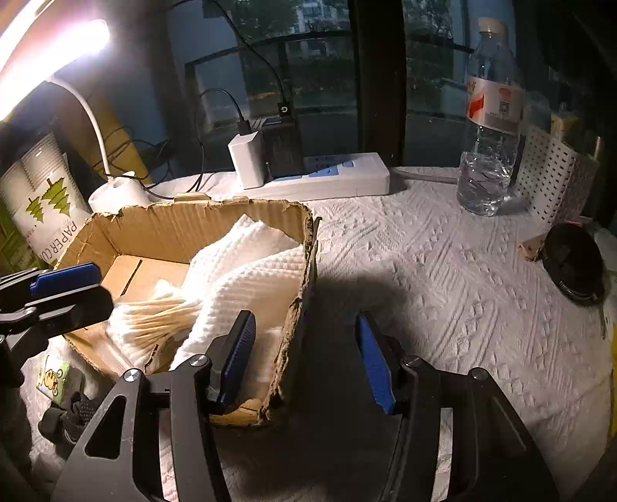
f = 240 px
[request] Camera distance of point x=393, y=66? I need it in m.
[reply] Approximately 0.244 metres.
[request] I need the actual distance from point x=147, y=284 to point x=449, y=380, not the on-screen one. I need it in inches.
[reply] Close to 9.9 inches.
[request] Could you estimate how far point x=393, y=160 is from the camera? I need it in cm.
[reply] Looks like 35.0 centimetres.
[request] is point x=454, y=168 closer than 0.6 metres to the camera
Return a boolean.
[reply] True
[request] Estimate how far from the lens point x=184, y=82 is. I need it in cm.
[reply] Roughly 31.3 centimetres.
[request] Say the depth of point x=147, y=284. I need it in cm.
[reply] 20.0 centimetres, roughly.
